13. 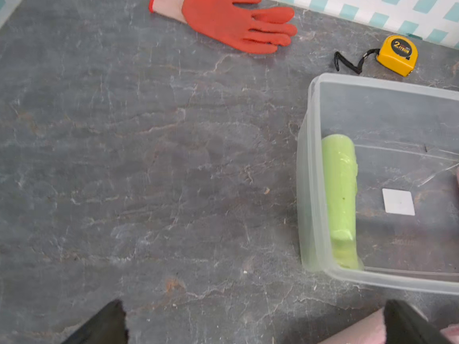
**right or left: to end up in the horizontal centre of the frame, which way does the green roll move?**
left

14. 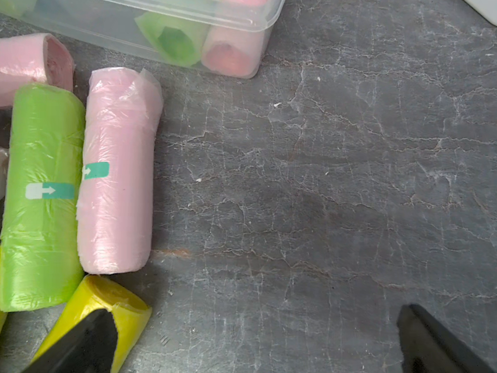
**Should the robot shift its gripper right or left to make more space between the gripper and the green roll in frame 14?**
right

